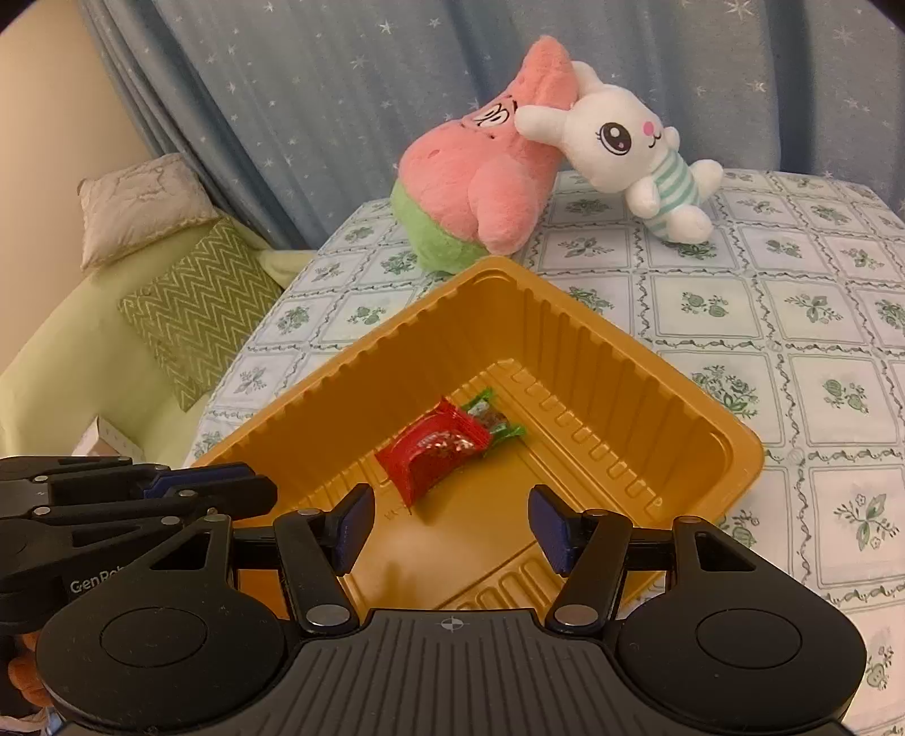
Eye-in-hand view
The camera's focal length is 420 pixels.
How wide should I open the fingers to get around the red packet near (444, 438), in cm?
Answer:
Somewhere near 3.8 cm.
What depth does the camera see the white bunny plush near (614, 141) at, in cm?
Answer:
It's about 27.6 cm away.
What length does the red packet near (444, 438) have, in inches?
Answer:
2.4 in.
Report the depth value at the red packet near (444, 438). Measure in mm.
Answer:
Roughly 244 mm.
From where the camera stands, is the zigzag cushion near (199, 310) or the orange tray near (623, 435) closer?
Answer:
The orange tray is the nearer one.
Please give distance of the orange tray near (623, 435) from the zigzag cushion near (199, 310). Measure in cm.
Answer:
It comes to 107.1 cm.
